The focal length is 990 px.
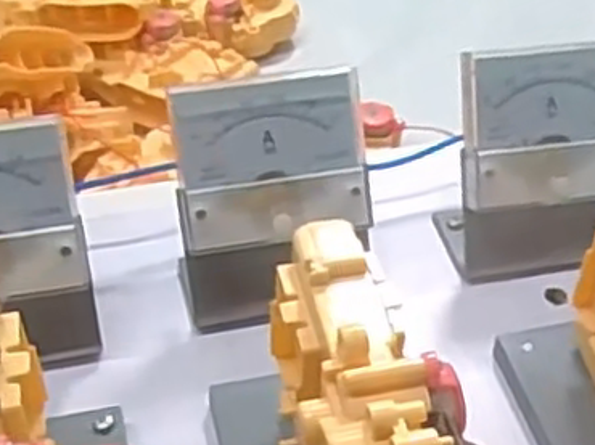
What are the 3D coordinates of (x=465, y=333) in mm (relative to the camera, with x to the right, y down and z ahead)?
(59, 39, 346)

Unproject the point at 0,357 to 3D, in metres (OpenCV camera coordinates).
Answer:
(-0.074, 0.034, 0.246)

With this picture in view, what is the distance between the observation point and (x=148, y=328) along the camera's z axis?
0.35m

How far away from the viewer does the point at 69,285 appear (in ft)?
1.04

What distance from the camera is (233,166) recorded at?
0.33m

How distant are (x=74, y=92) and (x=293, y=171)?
195mm

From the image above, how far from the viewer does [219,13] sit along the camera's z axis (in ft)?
1.90

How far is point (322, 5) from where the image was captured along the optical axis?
65.0cm

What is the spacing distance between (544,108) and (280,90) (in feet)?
0.31

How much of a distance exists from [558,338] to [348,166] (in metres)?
0.09

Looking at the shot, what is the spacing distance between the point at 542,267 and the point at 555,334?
0.03 meters

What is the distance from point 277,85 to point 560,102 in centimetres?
10.2

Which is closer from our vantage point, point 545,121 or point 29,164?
point 29,164

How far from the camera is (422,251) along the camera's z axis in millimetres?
378

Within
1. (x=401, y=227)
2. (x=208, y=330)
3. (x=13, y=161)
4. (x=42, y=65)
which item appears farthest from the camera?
(x=42, y=65)

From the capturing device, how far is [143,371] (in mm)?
331

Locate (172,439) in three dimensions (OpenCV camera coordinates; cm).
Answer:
(-4.0, 6.9, 31.1)

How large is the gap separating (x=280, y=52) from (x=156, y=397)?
1.067ft

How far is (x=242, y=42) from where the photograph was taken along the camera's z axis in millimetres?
579

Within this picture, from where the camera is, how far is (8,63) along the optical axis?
46.0 cm

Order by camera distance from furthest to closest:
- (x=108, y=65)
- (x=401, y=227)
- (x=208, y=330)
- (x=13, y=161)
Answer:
(x=108, y=65), (x=401, y=227), (x=208, y=330), (x=13, y=161)

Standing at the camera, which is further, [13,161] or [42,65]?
[42,65]

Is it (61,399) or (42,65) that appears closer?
(61,399)
